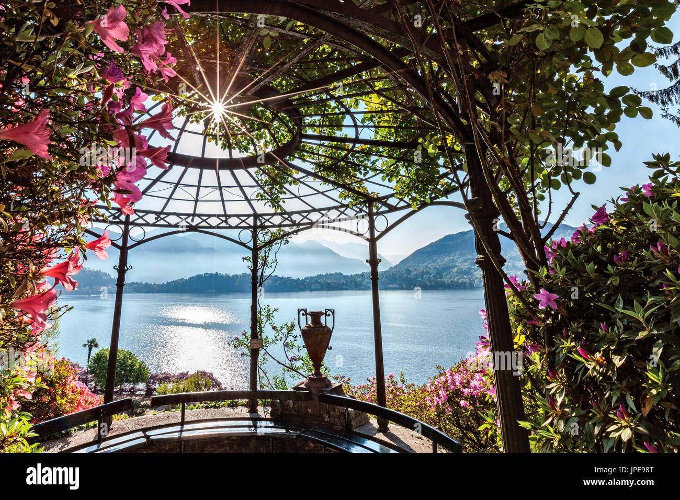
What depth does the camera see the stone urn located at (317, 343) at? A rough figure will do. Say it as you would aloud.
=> Four hundred seventeen centimetres
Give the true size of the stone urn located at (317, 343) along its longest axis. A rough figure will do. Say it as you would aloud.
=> Eighty centimetres
